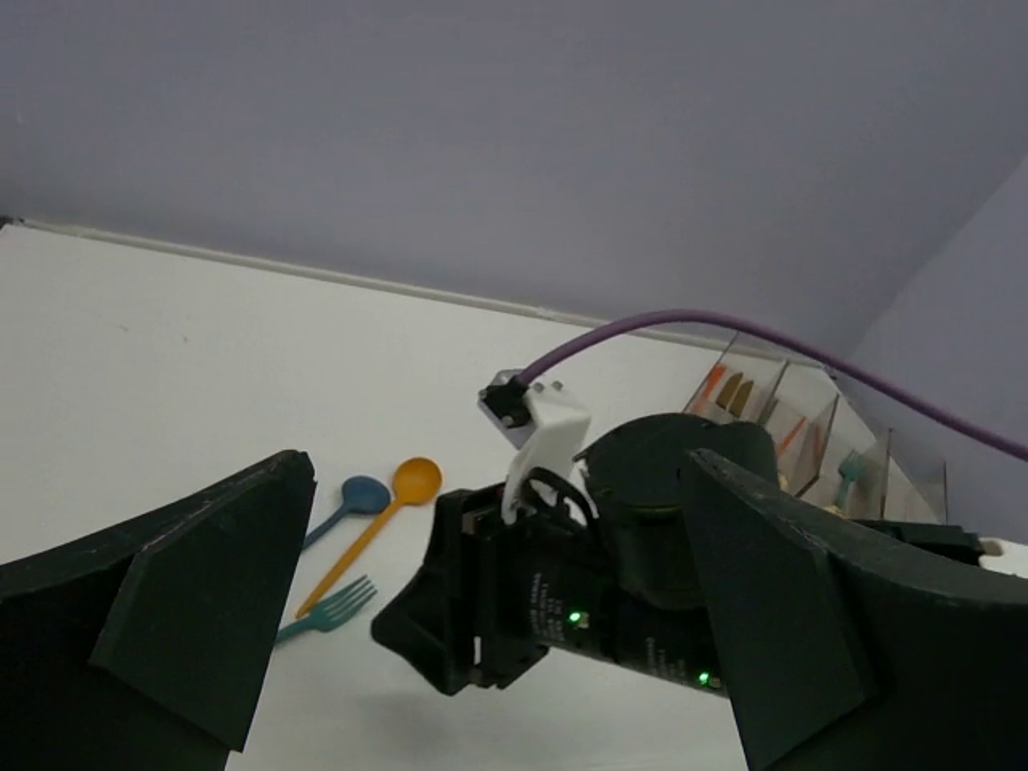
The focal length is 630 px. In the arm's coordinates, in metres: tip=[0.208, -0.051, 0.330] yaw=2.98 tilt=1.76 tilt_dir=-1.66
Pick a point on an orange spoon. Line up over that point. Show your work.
Orange spoon: at (420, 477)
Going straight down, the gripper lands: below the image
Offset right in the image ≈ 0.023 m
Offset up in the image ≈ 0.273 m
Image right, in the arm's axes = (cos(yaw), sin(yaw)) = (cos(2.98), sin(2.98)) = (-0.987, 0.161)
Image up, in the arm's axes = (-sin(yaw), cos(yaw)) = (-0.161, -0.987)
Move = offset right · image right + offset up · image up = 0.023 · (-0.987, 0.161) + 0.273 · (-0.161, -0.987) = (-0.067, -0.266) m
Goal = tip + move = (0.208, -0.051) + (-0.067, -0.266) = (0.141, -0.317) m
Length of the move = √((-0.067)² + (-0.266)²) = 0.274 m
Already lined up (within 0.02 m)? 0.274 ≥ 0.02, so no
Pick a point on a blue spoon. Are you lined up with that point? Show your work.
Blue spoon: at (365, 497)
Going straight down, the gripper lands: below the image
Offset right in the image ≈ -0.019 m
Offset up in the image ≈ 0.244 m
Image right, in the arm's axes = (cos(yaw), sin(yaw)) = (cos(2.98), sin(2.98)) = (-0.987, 0.161)
Image up, in the arm's axes = (-sin(yaw), cos(yaw)) = (-0.161, -0.987)
Move = offset right · image right + offset up · image up = -0.019 · (-0.987, 0.161) + 0.244 · (-0.161, -0.987) = (-0.021, -0.244) m
Goal = tip + move = (0.208, -0.051) + (-0.021, -0.244) = (0.187, -0.295) m
Length of the move = √((-0.021)² + (-0.244)²) = 0.245 m
Lined up (within 0.02 m)? 0.245 ≥ 0.02, so no
